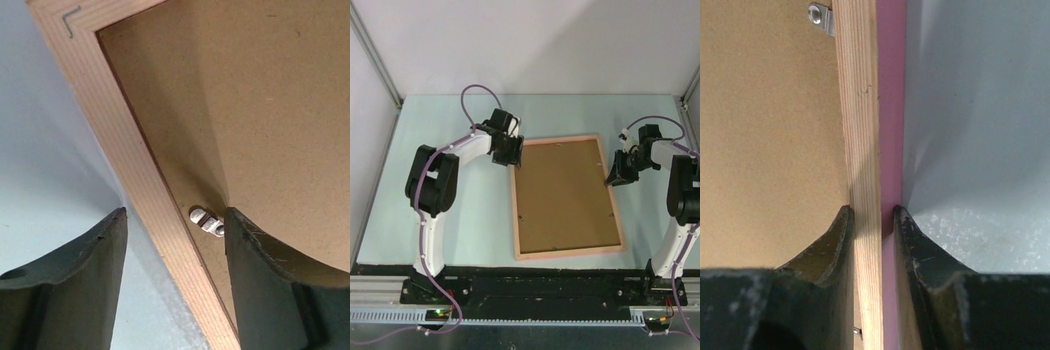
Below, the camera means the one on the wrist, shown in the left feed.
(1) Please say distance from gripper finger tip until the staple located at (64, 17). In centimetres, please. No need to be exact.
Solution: 9
